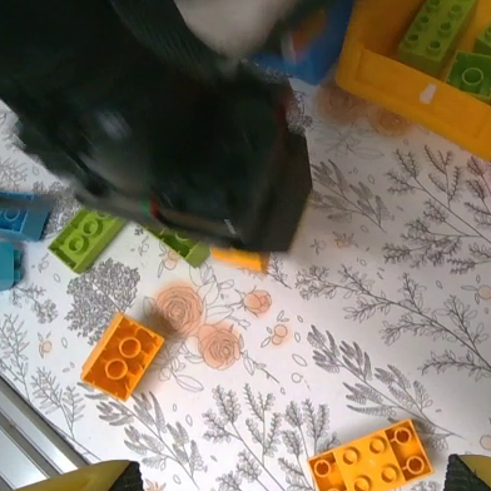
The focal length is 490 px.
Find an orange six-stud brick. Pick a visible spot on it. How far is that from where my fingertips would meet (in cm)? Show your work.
Where the fingertips would meet: pixel (294, 480), depth ≈ 9.3 cm
Orange six-stud brick: pixel (368, 465), depth ≈ 27.0 cm
Forward = object depth − fingertip depth = 27.0 − 9.3 = 17.7 cm
Right of the fingertips ≈ 4.4 cm
Down from the fingertips ≈ 5.9 cm
Distance = √(forward² + right² + down²) = √(17.7² + 4.4² + 5.9²) = 19.2 cm
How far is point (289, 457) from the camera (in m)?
0.298
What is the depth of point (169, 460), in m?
0.312
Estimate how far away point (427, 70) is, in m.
0.337
